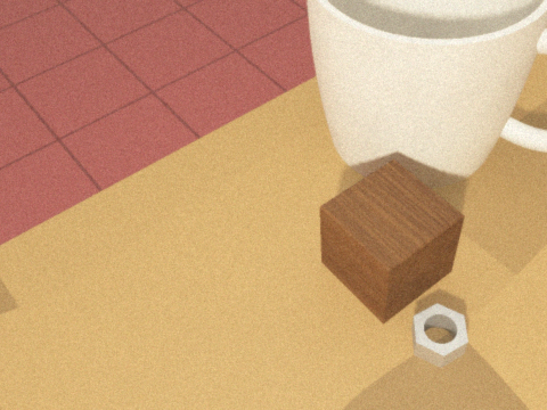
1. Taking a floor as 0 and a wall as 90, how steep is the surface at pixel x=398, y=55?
89 deg
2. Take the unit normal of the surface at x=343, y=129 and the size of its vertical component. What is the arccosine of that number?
81 deg
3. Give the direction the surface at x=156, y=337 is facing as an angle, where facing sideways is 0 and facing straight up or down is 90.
90 deg
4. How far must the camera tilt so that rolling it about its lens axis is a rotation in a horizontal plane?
40 deg
